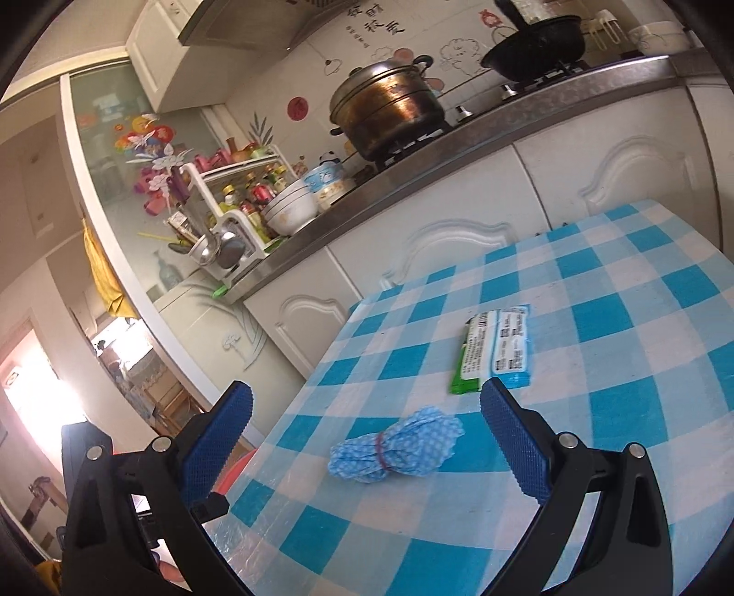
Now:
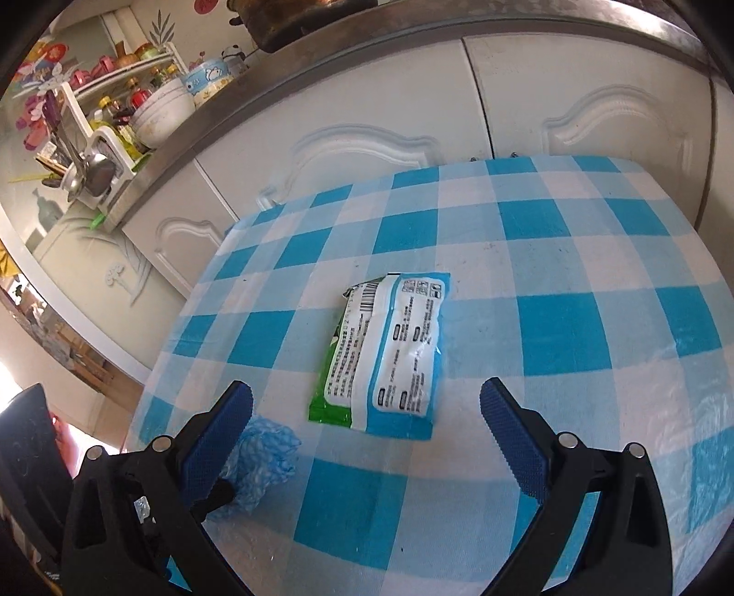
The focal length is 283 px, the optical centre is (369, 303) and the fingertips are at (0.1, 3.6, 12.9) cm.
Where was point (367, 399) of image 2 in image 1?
[490, 368]
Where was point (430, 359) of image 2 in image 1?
[523, 344]
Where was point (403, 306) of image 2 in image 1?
[504, 319]
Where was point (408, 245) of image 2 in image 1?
[502, 295]
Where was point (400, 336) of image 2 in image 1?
[505, 334]
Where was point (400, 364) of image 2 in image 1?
[507, 347]
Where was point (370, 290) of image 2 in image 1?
[484, 315]
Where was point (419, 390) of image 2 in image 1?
[520, 357]
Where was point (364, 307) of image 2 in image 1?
[481, 324]
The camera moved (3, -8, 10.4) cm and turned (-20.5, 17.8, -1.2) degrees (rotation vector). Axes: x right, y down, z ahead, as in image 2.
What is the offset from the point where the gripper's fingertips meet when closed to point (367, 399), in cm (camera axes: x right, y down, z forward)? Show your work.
Match in image 1: (490, 368)
Lens distortion: small
Corrected for the turn = (490, 368) rotated by (20.5, -17.8, 1.2) degrees = (393, 265)
Parallax in y = 265 - 399 = -134 px
Pixels from centre = 265 - 303 = -38 px
Depth = (focal length * move down - pixels from centre * move ahead) / parallax = (283 * (-8) - (-38) * 10.4) / (-134) = (-2264 - (-395.2)) / (-134) = -1868.8 / (-134) = 13.9 cm
Right of the camera ~ -0.1 cm
Down from the camera ~ 4.9 cm
From the fingertips = (right, down, depth) - fingertips = (-0.1, 4.9, 13.9) - (0.1, 3.6, 12.9) = (-0.2, 1.3, 1.0) cm
Between the fingers? maybe
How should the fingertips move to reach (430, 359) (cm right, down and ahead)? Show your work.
Match in image 1: (523, 344)
Lens distortion: large, but it has little effect on this depth
Corrected for the turn = (523, 344) rotated by (20.5, -17.8, 1.2) degrees = (423, 244)
Parallax in y = 244 - 359 = -115 px
Pixels from centre = 244 - 303 = -59 px
Depth = (focal length * move down - pixels from centre * move ahead) / parallax = (283 * (-8) - (-59) * 10.4) / (-115) = (-2264 - (-613.6)) / (-115) = -1650.4 / (-115) = 14.4 cm
Right of the camera = (x - centre x) * depth / focal length = (430 - 369) * 14.4 / 283 = 3.1 cm
Down from the camera = (y - centre y) * depth / focal length = (359 - 303) * 14.4 / 283 = 2.8 cm
From the fingertips = (right, down, depth) - fingertips = (3.1, 2.8, 14.4) - (0.1, 3.6, 12.9) = (3.0, -0.8, 1.5) cm
Between the fingers? no
